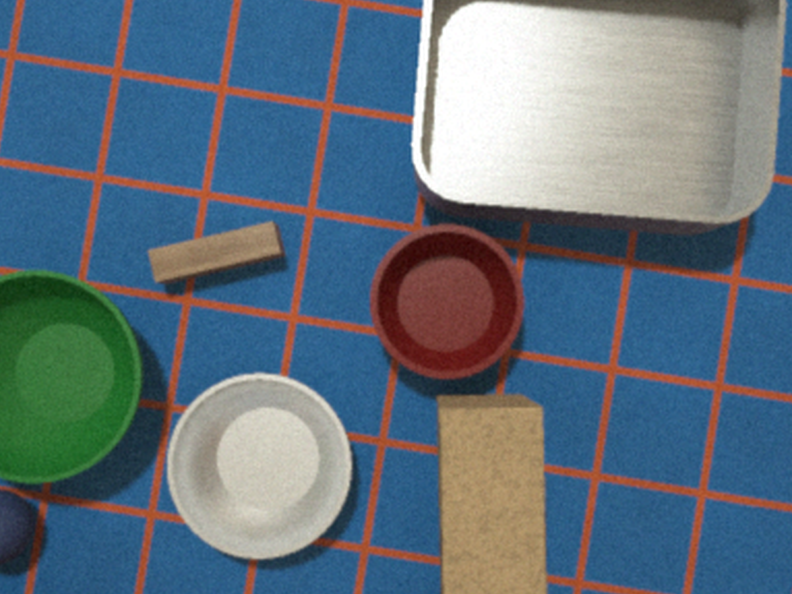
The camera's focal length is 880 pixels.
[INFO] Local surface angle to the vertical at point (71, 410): 88 degrees
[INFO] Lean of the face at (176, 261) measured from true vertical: 90 degrees
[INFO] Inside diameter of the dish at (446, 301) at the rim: 2.9 in
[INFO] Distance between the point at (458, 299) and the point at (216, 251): 5.2 in
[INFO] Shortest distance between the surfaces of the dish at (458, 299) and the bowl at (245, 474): 1.7 in
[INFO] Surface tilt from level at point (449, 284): 0 degrees
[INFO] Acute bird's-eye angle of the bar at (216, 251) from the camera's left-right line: 13 degrees
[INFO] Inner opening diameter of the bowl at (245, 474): 3.6 in
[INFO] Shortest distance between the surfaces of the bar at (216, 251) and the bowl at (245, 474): 2.3 in
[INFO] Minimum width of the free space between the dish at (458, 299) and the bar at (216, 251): 2.1 in
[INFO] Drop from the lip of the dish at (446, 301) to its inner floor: 1.1 in
